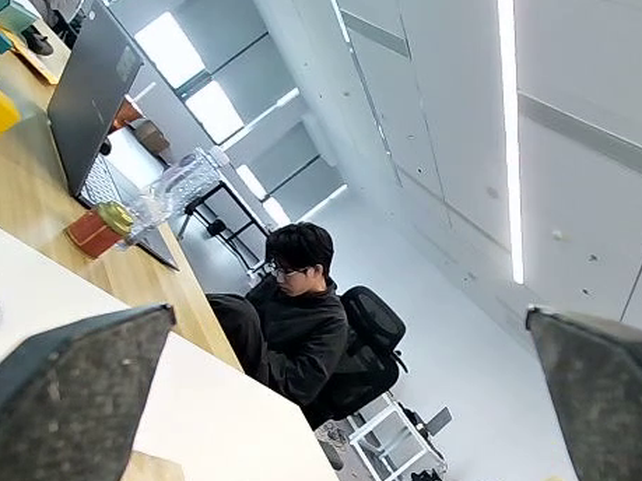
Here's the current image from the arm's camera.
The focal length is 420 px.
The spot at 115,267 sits 61.7 cm from the camera.
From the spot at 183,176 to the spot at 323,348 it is 70.3 cm.
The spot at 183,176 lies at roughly 72.0 cm from the camera.
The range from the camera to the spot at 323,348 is 122.8 cm.
